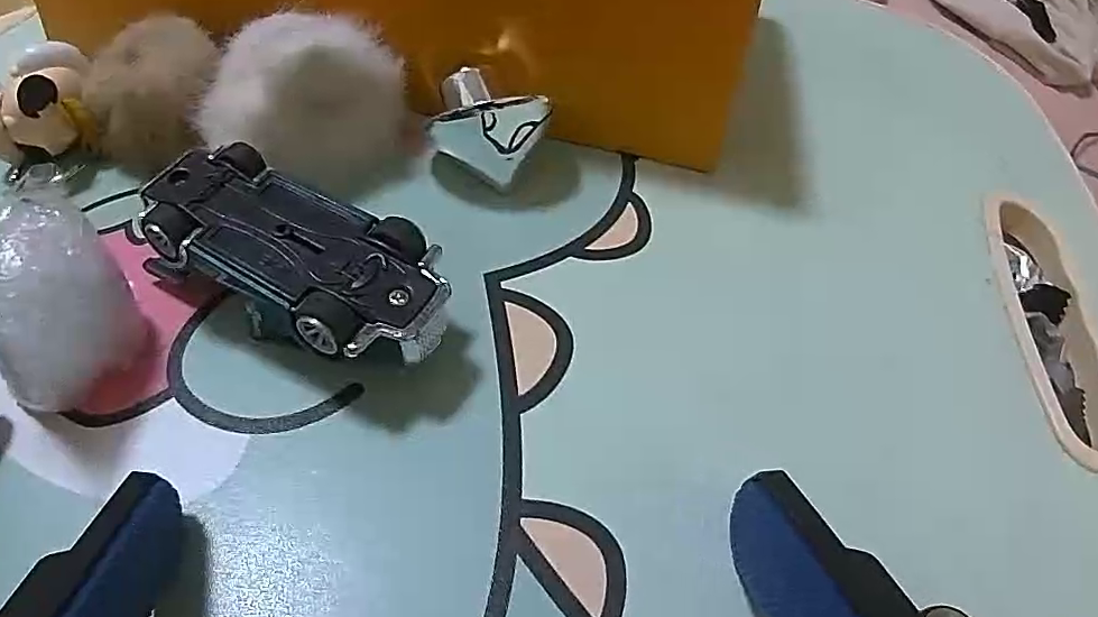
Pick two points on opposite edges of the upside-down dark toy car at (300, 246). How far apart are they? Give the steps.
Real span ≈ 3.2 cm
Opposite edges: (258, 337), (324, 196)
Apparent span = √((324 − 258)² + (337 − 196)²) = 156 px
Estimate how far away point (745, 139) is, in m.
0.191
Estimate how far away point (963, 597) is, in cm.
9.9
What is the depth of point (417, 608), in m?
0.106
